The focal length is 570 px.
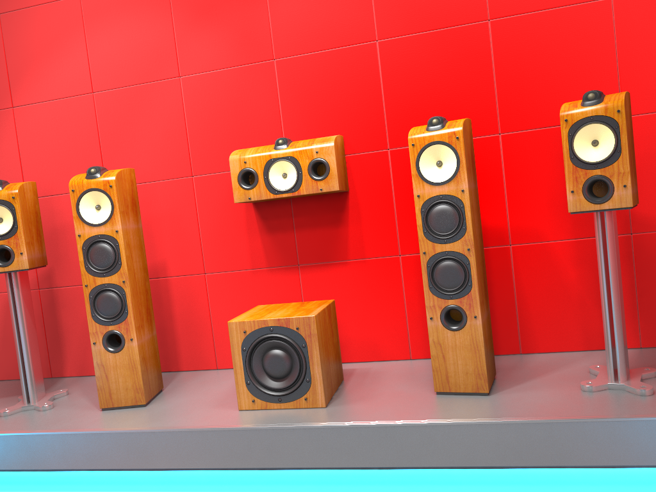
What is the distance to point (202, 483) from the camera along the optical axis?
7.26 feet

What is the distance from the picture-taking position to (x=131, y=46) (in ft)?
9.50

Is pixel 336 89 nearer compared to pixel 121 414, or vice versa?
pixel 121 414

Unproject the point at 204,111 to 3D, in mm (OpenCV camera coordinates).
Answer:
(-619, -673, 2836)

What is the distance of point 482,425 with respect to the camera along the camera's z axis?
187 cm

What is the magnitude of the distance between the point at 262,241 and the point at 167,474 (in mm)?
1130

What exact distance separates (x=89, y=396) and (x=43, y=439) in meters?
0.45

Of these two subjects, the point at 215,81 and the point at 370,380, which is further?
the point at 215,81

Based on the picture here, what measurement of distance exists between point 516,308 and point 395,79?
1.18 meters

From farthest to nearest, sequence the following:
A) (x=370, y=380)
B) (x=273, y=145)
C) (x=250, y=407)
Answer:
(x=273, y=145) > (x=370, y=380) > (x=250, y=407)

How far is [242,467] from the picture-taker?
2.08m

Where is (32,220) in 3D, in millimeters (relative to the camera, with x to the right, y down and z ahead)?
(-1376, -121, 2650)

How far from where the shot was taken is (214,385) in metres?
2.64

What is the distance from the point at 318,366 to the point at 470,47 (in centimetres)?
154

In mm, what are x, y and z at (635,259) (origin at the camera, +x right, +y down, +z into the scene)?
(1326, 57, 2446)

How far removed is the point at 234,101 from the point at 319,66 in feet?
1.48

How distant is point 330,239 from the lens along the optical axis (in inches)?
108

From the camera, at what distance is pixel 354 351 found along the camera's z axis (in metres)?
2.76

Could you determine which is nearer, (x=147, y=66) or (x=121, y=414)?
(x=121, y=414)

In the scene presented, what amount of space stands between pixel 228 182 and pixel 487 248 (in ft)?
4.23

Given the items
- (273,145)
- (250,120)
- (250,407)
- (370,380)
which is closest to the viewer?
(250,407)

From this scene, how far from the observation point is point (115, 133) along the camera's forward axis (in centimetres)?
296

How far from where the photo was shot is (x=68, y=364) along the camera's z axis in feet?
10.3
